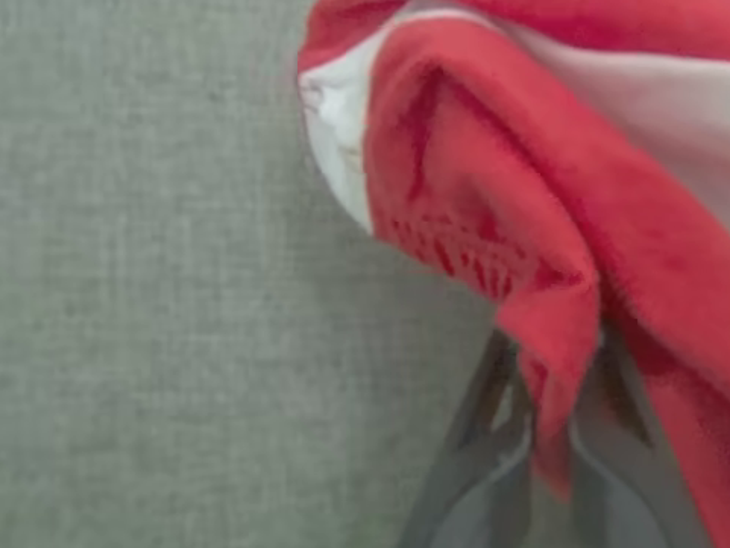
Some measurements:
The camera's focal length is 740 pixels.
Point 252,501 is at a depth of 12cm.
The actual distance between point 181,248 and point 61,313 is close to 2cm.
In this image, the depth of point 47,287 is roughly 14cm.
